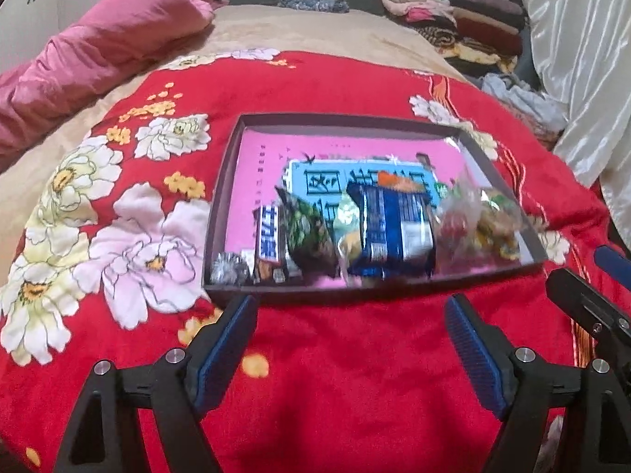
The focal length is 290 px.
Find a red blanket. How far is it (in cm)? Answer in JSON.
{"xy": [345, 403], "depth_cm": 16.0}
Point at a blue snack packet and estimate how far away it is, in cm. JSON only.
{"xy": [396, 234], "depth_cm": 18.7}
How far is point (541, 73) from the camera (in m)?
1.334
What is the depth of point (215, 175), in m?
0.262
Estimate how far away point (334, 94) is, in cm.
44.4
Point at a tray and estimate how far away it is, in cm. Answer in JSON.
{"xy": [311, 153], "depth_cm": 31.9}
